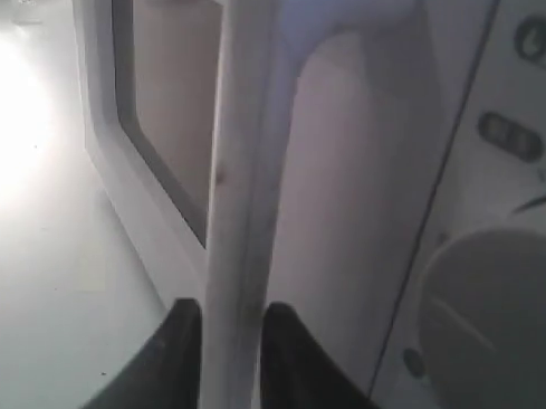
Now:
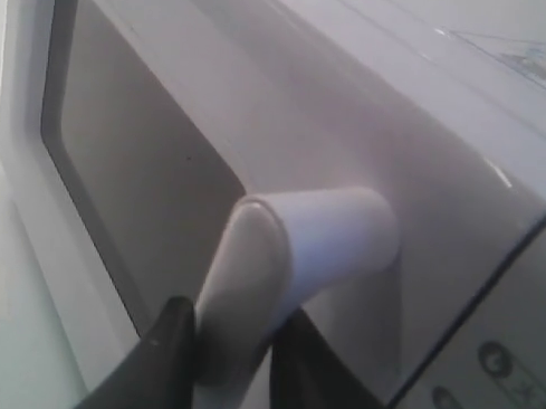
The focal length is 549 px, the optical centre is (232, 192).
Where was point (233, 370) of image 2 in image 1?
on the gripper
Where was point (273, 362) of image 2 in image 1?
on the gripper
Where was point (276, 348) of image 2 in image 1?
on the gripper
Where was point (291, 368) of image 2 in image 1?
on the gripper
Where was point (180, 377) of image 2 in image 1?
on the gripper
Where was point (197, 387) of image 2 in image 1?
on the gripper
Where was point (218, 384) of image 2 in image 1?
on the gripper
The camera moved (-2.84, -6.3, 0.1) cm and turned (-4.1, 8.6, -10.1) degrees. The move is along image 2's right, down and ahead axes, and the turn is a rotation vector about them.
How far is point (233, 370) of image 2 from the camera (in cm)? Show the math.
Same point in image 1: it moves with the camera, so can't triangulate
Estimated depth: about 9.9 cm
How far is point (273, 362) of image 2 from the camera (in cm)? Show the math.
Same point in image 1: it moves with the camera, so can't triangulate
Estimated depth: about 9.0 cm
